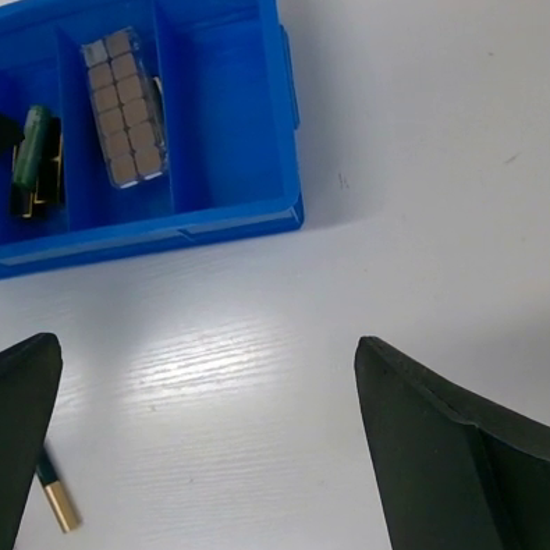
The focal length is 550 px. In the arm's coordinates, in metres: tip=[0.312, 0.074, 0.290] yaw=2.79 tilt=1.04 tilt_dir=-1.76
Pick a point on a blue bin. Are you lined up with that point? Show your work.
Blue bin: at (201, 6)
Going straight down, the gripper lands at: (320, 356)
Offset right in the picture ≈ -0.081 m
Offset up in the picture ≈ 0.273 m
Picture right, in the arm's axes = (cos(yaw), sin(yaw)) = (cos(2.79), sin(2.79)) = (-0.939, 0.344)
Picture up, in the arm's axes = (-sin(yaw), cos(yaw)) = (-0.344, -0.939)
Move = offset right × picture right + offset up × picture up = -0.081 × (-0.939, 0.344) + 0.273 × (-0.344, -0.939) = (-0.018, -0.284) m
Goal = tip + move = (0.312, 0.074) + (-0.018, -0.284) = (0.294, -0.210) m
Distance to move = √((-0.018)² + (-0.284)²) = 0.285 m
Lined up (within 0.02 m)? 0.285 ≥ 0.02, so no
